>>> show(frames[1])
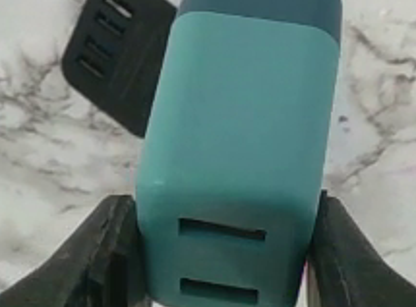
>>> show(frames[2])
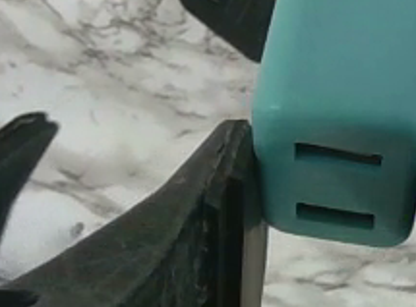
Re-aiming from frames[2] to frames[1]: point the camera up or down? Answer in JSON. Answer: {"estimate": "up"}
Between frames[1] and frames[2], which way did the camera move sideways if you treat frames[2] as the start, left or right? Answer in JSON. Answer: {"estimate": "right"}
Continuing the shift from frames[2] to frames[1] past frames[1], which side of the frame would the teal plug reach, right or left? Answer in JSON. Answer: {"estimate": "left"}
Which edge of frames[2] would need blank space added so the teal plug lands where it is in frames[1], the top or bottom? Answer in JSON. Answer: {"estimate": "top"}
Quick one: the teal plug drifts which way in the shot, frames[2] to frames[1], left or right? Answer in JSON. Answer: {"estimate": "left"}
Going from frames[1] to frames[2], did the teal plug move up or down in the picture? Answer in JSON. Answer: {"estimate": "up"}
